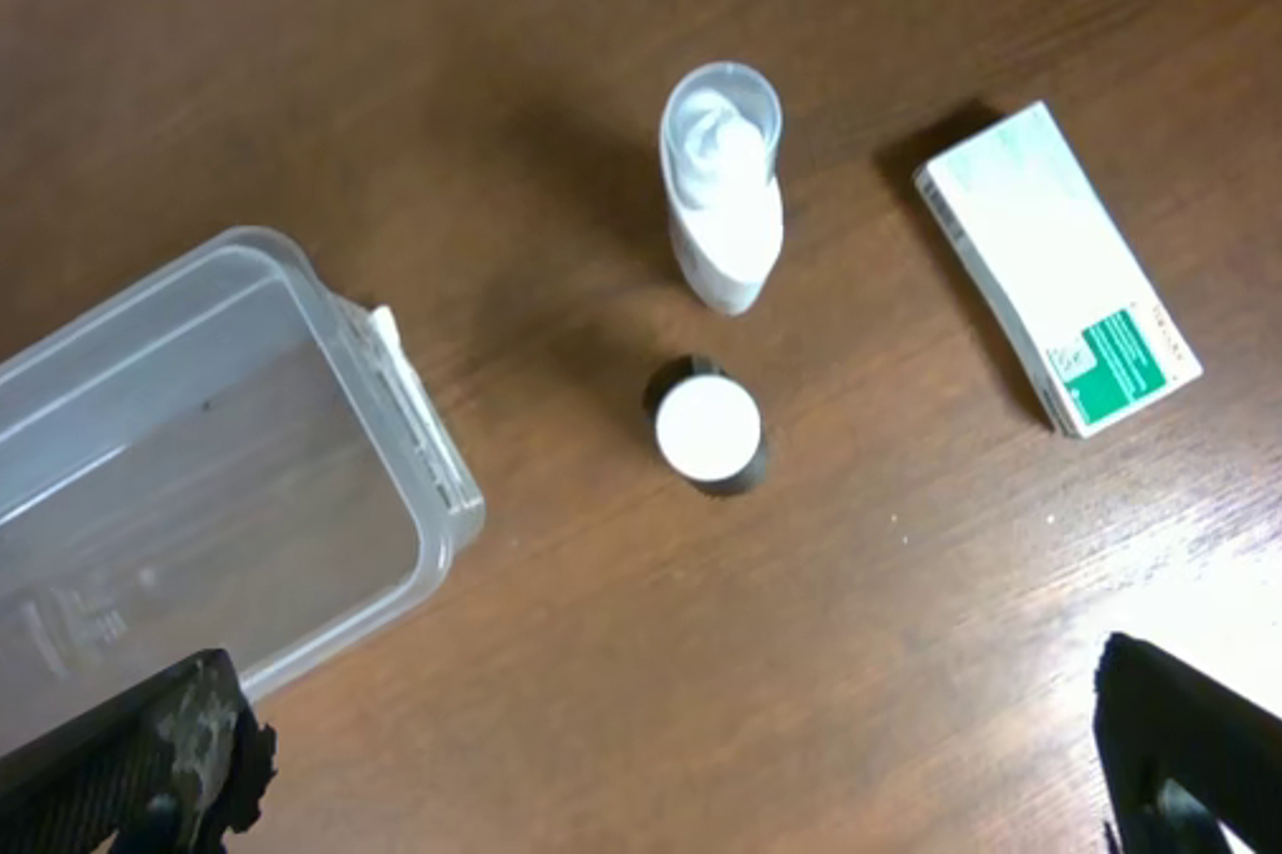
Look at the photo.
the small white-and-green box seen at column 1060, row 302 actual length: 12.1 cm
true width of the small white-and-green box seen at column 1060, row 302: 5.3 cm
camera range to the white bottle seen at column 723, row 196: 23.3 cm
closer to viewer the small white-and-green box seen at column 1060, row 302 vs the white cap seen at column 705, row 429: The white cap
